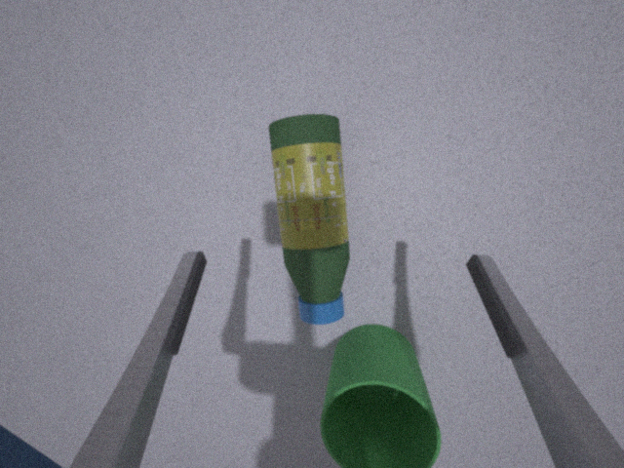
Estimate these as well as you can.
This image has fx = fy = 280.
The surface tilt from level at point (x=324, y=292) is 28°.
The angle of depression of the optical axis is 76°.
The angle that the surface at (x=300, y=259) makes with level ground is 16°.
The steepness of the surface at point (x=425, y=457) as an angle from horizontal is 90°.
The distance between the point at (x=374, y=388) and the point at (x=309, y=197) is 15.2 cm.
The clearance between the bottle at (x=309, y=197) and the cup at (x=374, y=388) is 2.0 cm.
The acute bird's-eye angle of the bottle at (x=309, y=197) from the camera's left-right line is 84°.
